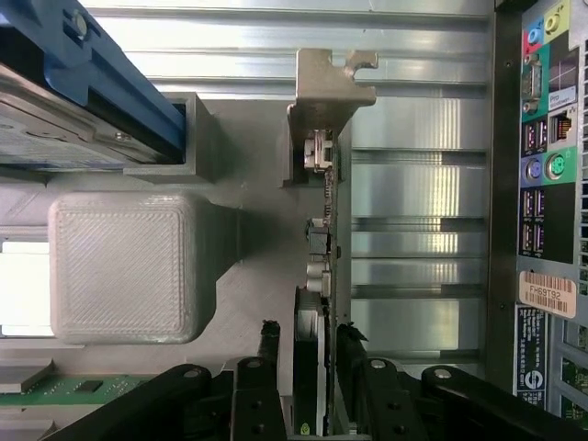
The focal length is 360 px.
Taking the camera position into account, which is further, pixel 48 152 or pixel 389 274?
pixel 389 274

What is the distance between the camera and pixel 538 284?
0.182m

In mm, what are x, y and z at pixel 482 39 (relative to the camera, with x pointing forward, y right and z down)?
(212, 112, -110)

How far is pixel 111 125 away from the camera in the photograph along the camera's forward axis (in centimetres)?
10.5

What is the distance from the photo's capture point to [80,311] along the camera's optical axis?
64mm

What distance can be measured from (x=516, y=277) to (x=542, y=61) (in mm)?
113

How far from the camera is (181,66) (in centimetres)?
21.0

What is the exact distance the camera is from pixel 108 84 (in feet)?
0.318

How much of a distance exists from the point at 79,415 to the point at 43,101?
0.632 feet

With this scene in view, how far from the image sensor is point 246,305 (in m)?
0.207

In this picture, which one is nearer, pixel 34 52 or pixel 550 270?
pixel 34 52

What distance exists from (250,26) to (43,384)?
0.751 ft

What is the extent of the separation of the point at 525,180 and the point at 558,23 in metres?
0.075

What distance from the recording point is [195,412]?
0.299ft

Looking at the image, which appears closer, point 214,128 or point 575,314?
point 575,314

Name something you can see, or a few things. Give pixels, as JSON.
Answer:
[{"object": "gpu", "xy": [319, 220]}]

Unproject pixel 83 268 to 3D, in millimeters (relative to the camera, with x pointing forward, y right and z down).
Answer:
(64, -38, 8)

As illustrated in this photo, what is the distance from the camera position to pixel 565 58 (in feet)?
0.547
